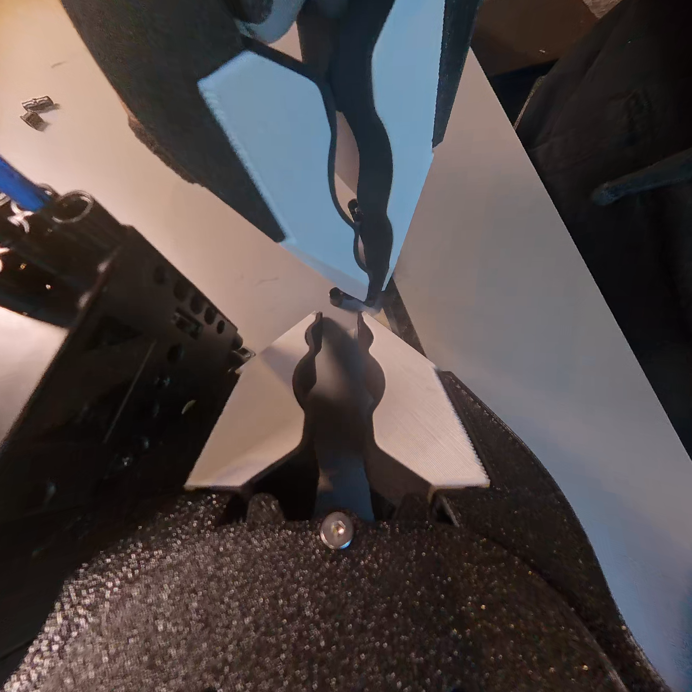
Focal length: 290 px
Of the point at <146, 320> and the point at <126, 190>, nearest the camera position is the point at <146, 320>.
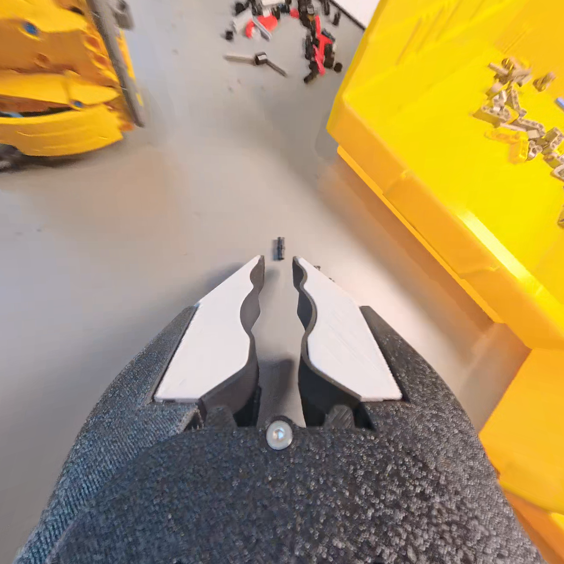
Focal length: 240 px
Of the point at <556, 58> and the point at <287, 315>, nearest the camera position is the point at <287, 315>.
